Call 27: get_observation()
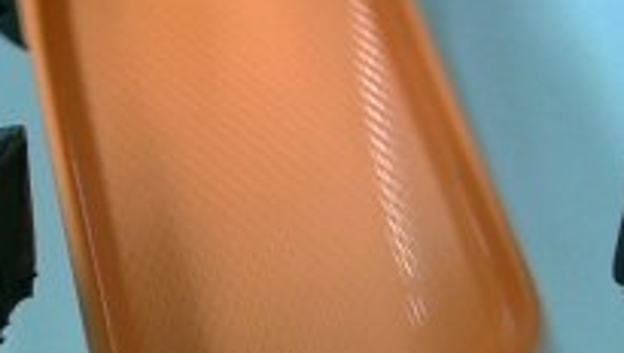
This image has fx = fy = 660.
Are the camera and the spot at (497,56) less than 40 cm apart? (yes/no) Yes.
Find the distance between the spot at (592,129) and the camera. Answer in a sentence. That's 22.7 cm.
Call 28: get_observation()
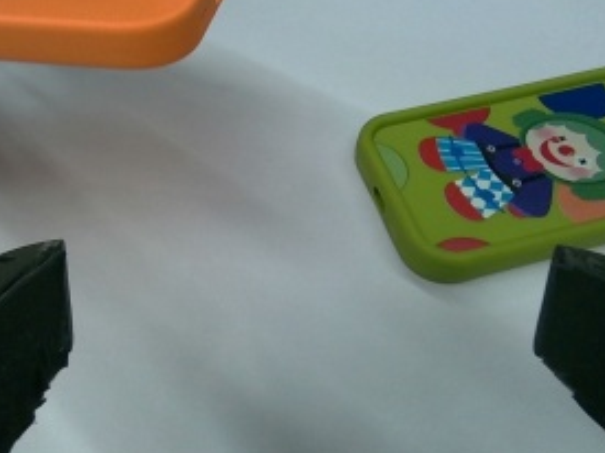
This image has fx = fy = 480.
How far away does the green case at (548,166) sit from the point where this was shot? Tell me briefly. Depth: 18.4 cm.
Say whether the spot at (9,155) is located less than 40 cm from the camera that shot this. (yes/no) Yes.
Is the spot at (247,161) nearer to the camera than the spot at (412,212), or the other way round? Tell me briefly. Going with the spot at (412,212).
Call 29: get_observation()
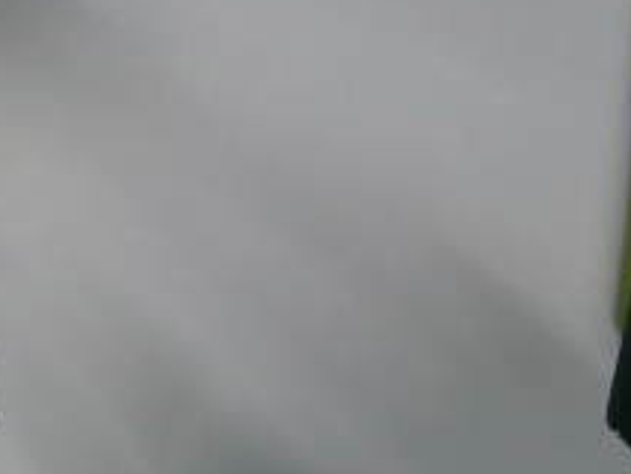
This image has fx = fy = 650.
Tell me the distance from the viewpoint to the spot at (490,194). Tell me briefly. Roughly 18.8 cm.
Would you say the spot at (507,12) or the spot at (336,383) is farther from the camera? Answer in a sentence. The spot at (507,12) sits farther back.
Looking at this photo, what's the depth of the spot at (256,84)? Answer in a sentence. I'd estimate 21.1 cm.
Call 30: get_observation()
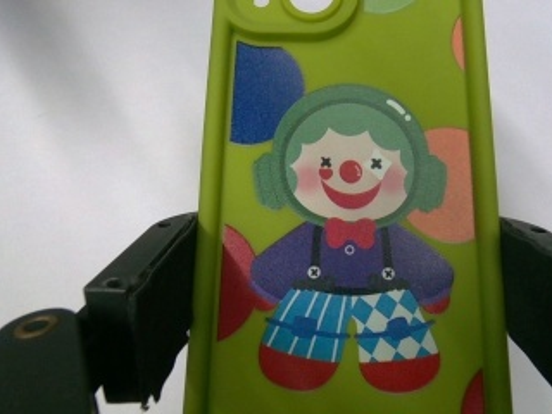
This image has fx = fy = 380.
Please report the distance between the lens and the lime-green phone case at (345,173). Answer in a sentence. That's 8.2 cm.
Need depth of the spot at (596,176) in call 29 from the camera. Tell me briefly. Depth: 19.2 cm.
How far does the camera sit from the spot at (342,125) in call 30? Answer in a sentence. It's roughly 8.4 cm from the lens.
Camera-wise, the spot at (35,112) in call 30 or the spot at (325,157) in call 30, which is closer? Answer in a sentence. The closer one is the spot at (325,157) in call 30.
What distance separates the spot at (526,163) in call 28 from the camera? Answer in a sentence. The camera is 18.5 cm from the spot at (526,163) in call 28.
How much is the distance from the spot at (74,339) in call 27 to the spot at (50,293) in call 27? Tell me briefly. approx 1.5 cm
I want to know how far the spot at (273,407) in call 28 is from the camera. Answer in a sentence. The spot at (273,407) in call 28 sits about 14.2 cm away.
